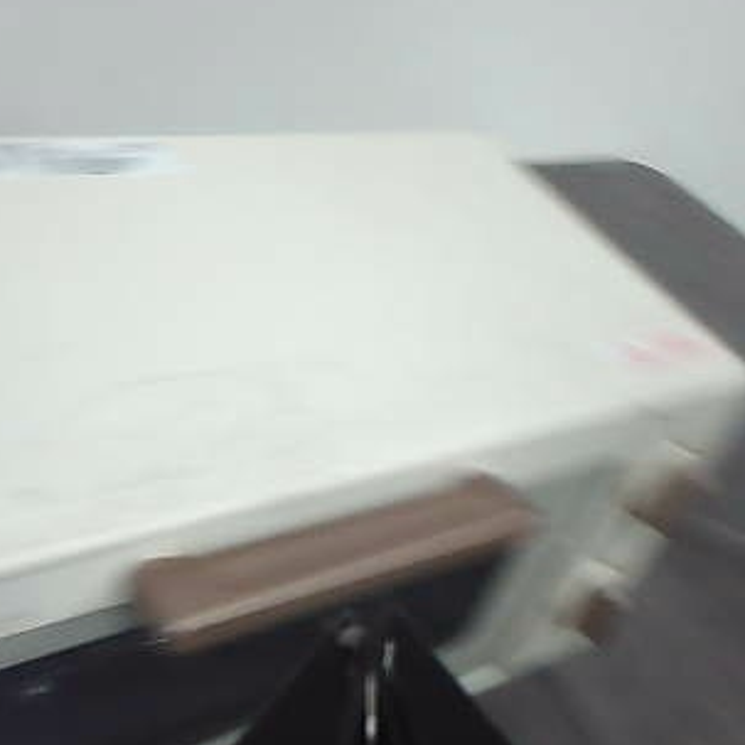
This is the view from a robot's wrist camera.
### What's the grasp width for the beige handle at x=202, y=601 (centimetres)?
2.4

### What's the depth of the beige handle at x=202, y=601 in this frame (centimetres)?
30.2

